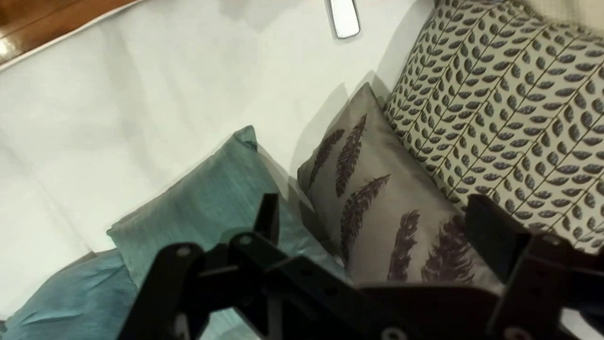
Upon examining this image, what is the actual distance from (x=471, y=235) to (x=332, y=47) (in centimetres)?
58.4

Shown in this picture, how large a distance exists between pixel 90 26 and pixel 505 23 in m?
0.707

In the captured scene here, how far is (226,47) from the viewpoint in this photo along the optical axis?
66.4 centimetres

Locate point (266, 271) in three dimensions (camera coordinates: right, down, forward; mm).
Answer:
(-10, 27, 94)

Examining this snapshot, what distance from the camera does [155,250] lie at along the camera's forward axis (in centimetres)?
64.2

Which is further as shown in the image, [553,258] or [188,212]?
[188,212]

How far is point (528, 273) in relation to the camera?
9.1 centimetres

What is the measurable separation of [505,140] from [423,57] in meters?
0.204

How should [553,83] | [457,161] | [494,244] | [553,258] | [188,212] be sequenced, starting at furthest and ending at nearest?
[188,212] > [457,161] > [553,83] > [494,244] > [553,258]

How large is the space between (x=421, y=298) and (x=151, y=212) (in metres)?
0.687

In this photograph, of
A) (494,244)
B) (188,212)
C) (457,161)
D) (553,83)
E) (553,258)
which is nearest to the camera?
(553,258)

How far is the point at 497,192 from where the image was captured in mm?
499

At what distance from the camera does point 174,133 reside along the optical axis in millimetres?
714

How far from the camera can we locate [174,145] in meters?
0.723

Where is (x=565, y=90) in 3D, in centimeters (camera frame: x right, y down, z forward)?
(33.9, -10.4, 45.1)

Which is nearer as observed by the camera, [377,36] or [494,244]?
[494,244]

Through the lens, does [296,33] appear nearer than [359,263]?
No

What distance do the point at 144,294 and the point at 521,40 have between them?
1.870ft

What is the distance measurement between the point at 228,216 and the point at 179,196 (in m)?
0.117

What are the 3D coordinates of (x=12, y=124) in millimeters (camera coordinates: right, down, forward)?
(-587, -94, 697)

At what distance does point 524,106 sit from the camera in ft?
1.560

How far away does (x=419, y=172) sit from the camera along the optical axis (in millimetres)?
551

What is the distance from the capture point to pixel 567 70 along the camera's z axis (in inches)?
17.81
